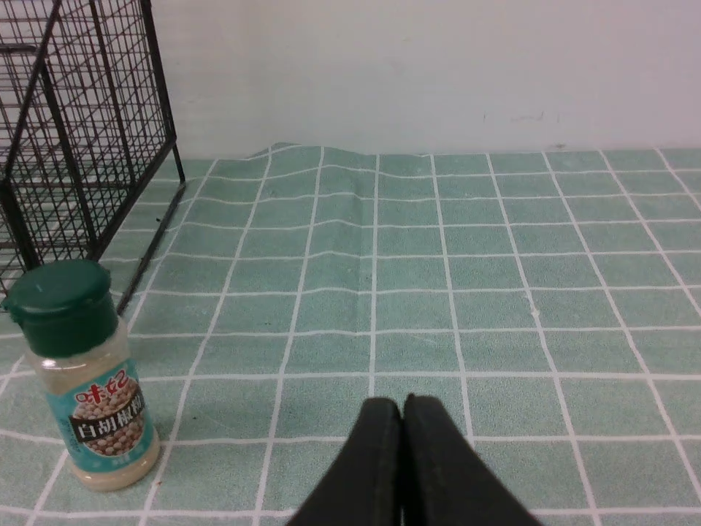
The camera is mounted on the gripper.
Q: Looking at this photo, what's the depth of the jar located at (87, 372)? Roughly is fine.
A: 27 cm or so.
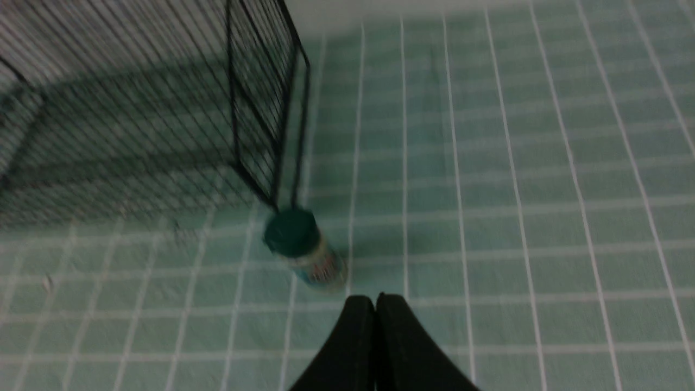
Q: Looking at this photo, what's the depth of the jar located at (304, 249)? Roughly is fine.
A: 34 cm or so.
